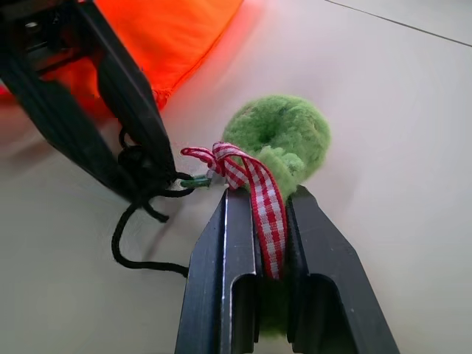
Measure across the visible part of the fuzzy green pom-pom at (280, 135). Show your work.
Real size ~ 3.3 cm
Opposite edges: (248, 103), (315, 170)
Apparent size = sqrt((315 - 248)**2 + (170 - 103)**2) = 95 px
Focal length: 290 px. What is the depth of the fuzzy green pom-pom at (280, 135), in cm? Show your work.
Depth = focal length * real size / apparent size = 290 * 3.3 / 95 = 10.1 cm
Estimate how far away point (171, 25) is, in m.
0.175
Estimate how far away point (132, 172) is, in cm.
11.7
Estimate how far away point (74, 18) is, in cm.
11.3
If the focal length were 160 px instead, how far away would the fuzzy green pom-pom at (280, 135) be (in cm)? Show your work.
Depth = focal length * real size / apparent size = 160 * 3.3 / 95 = 5.6 cm
